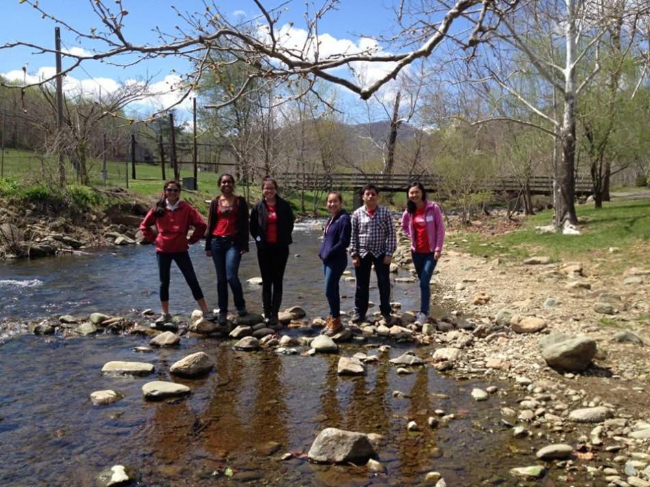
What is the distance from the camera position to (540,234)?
17094mm

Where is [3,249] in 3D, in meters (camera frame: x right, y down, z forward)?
(-8.72, 0.16, 15.24)

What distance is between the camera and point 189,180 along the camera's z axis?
31.7 m

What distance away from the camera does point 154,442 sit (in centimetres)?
463

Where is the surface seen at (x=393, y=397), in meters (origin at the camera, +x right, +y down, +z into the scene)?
(0.69, 1.54, 5.62)

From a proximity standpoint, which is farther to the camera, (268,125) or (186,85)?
(268,125)

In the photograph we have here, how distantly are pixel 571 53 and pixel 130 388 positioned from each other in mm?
15885

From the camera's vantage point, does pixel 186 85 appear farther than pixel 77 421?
No

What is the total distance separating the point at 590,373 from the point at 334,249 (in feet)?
11.2

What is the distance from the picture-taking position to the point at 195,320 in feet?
27.9

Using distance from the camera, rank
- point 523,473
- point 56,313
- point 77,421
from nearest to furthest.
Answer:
point 523,473 → point 77,421 → point 56,313

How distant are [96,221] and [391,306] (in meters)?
14.6

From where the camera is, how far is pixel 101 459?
14.3 feet

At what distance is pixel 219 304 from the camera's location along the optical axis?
26.3ft

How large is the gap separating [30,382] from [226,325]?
259 cm

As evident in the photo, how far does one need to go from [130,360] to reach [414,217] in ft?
13.9

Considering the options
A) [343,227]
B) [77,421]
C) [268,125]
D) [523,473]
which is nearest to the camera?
[523,473]

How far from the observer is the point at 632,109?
2039 cm

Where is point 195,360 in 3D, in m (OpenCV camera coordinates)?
(-1.45, 1.30, 6.28)

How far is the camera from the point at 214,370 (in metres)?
6.43

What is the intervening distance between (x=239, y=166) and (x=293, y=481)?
27.5 metres

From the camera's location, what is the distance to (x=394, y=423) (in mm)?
5027
